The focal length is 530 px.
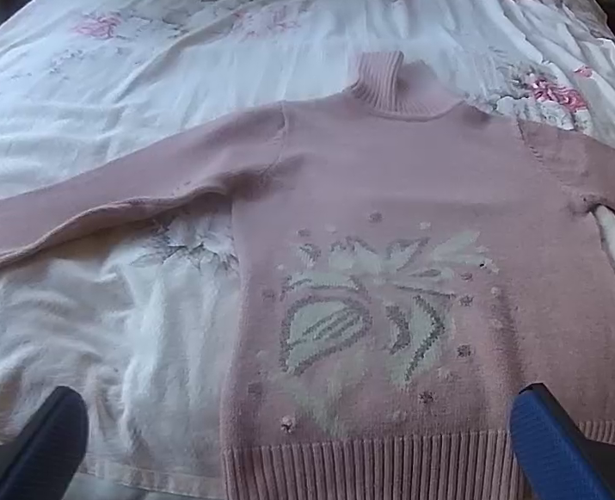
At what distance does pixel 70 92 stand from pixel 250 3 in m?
0.459

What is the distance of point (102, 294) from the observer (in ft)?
1.614

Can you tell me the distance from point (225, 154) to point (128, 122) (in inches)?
6.28

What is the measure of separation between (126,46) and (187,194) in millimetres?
446

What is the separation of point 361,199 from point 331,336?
19.2 cm

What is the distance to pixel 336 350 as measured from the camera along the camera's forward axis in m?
0.469

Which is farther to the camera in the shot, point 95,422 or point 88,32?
point 88,32

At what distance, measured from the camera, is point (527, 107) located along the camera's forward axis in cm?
77.2

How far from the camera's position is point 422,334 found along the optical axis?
1.586 feet

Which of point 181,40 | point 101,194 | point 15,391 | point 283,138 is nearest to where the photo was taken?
point 15,391

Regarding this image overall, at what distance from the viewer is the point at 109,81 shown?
74.5cm

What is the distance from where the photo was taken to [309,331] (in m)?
0.481

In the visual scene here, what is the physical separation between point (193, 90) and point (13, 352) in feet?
1.559

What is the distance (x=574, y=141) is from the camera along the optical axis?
70.6 centimetres

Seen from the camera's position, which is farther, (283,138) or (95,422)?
(283,138)

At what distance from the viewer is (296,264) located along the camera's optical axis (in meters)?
0.537

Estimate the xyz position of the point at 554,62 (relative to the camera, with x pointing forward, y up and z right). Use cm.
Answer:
(92.1, 36.9, 49.3)

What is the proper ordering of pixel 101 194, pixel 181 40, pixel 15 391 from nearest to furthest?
pixel 15 391, pixel 101 194, pixel 181 40

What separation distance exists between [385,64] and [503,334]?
1.538 ft

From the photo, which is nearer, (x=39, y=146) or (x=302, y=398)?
(x=302, y=398)

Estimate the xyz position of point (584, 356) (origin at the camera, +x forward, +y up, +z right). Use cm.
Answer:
(47.1, -10.8, 27.8)

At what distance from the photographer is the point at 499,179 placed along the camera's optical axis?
0.639 metres

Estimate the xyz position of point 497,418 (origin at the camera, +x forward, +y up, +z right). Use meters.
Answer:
(0.439, -0.153, 0.172)
